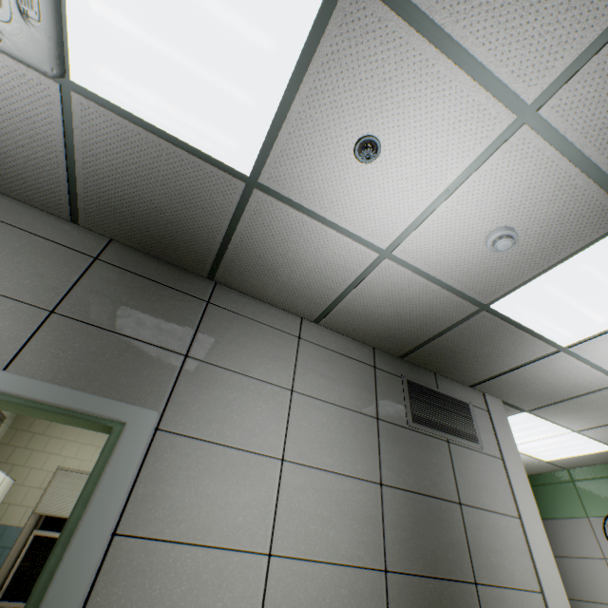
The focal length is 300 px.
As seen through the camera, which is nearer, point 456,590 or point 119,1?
point 119,1

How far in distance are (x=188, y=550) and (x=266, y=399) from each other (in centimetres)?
91

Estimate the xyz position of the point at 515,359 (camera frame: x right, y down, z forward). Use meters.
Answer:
(2.03, 0.53, 2.92)

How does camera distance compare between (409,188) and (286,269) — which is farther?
(286,269)

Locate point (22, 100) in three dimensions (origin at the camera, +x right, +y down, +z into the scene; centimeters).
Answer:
(-148, -107, 159)

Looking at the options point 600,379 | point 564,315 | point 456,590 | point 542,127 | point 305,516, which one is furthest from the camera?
point 600,379

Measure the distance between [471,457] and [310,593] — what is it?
1940 mm

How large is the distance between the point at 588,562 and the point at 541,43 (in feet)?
22.5

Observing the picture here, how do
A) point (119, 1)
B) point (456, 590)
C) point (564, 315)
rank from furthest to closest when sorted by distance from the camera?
point (564, 315)
point (456, 590)
point (119, 1)

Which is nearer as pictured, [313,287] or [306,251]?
[306,251]

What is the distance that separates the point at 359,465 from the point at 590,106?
2.43 m

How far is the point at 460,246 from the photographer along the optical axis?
6.59 ft

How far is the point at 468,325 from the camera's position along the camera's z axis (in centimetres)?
261

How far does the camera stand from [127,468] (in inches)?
62.1

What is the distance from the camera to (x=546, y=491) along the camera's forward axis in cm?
536

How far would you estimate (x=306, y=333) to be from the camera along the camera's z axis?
2703 millimetres

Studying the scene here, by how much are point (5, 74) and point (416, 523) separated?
12.0 feet

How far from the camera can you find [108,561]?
1389 mm

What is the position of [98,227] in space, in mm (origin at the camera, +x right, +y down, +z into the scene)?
(-1487, -553, 2197)

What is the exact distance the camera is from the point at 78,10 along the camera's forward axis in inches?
51.2

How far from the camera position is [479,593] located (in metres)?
2.16

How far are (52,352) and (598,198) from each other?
125 inches

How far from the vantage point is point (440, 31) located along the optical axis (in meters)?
1.25
